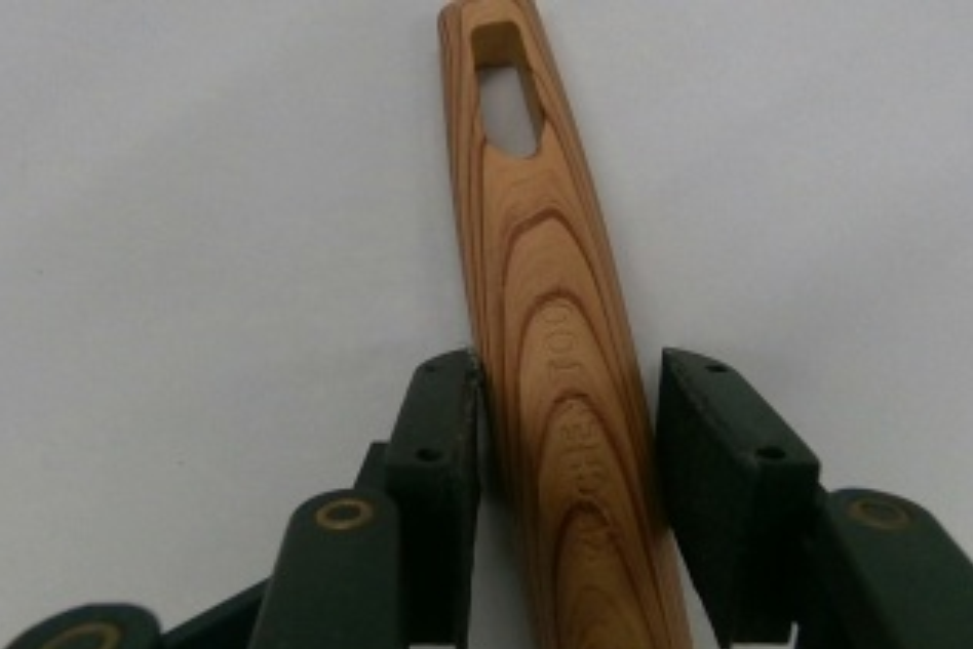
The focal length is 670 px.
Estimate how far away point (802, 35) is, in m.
0.11
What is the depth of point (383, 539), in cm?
6.2
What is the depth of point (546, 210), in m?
0.09
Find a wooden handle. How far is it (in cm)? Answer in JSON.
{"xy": [568, 413], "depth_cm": 8.5}
